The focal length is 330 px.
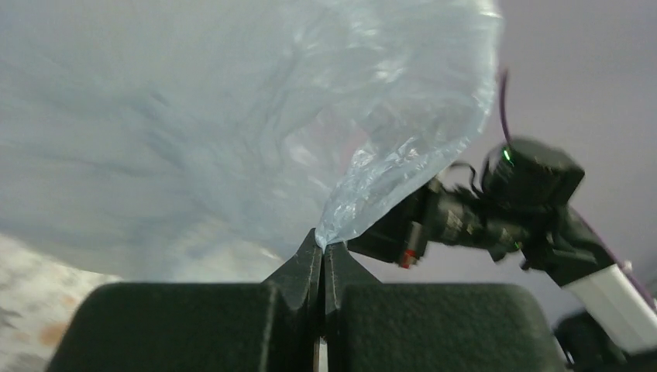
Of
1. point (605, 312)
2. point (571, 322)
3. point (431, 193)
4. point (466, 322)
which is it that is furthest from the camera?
point (571, 322)

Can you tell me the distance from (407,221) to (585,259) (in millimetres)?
177

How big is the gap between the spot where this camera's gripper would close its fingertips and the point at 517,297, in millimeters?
118

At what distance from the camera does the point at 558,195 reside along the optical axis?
0.992 ft

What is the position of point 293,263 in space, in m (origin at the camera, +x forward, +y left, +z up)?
(0.101, 0.011, -0.022)

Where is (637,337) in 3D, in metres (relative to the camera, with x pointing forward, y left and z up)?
(0.402, -0.374, -0.180)

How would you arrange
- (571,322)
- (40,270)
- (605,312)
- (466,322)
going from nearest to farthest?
(466,322) < (605,312) < (571,322) < (40,270)

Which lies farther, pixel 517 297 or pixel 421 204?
pixel 421 204

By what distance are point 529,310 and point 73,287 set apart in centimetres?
74.4

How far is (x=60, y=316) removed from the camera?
0.54 meters

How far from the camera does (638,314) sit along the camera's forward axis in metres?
0.38

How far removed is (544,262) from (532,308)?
0.36 m

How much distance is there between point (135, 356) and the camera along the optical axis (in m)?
0.03

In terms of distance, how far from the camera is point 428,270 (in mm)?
795

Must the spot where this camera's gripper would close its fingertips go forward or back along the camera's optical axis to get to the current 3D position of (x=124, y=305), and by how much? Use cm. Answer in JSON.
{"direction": "back", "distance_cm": 11.6}

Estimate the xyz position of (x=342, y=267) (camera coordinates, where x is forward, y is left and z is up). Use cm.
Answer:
(9.6, -0.4, -2.2)

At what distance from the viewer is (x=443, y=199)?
322mm

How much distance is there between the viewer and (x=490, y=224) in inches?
12.92

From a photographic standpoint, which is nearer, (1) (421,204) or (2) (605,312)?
(1) (421,204)

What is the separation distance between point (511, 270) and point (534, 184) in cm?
59.1

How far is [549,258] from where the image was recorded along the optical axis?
0.33m

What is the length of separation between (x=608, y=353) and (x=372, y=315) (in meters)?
0.59

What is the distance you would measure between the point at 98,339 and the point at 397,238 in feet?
1.05

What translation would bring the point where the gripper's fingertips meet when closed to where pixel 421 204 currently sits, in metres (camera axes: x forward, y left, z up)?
(0.172, -0.090, 0.004)

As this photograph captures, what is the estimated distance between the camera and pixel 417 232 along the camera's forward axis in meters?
0.32

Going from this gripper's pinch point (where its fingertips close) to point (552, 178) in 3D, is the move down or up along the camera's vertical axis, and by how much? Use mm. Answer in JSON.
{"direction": "up", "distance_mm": 28}

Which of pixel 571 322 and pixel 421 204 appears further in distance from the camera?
pixel 571 322
